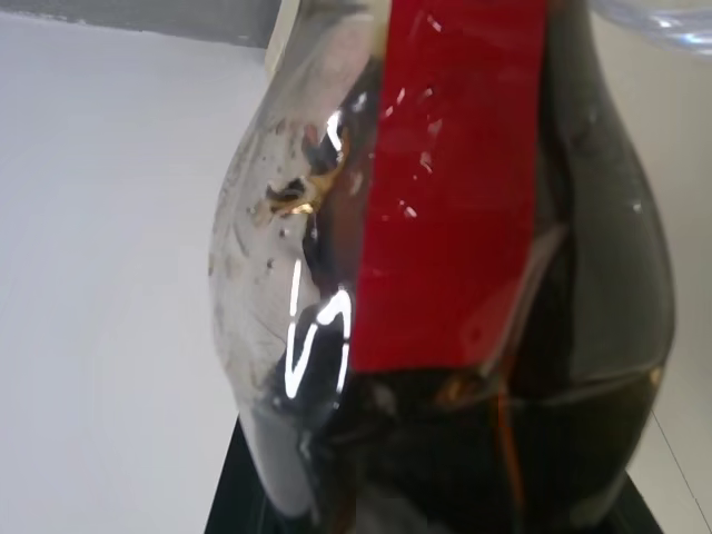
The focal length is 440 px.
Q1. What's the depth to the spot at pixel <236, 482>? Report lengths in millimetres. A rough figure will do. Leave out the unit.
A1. 62

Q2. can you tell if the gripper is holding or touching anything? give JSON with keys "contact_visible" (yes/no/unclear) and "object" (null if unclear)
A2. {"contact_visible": "unclear", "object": null}

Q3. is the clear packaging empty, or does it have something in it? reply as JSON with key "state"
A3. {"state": "has something in it"}

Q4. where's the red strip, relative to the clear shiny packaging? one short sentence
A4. The red strip is on the front of the clear shiny packaging.

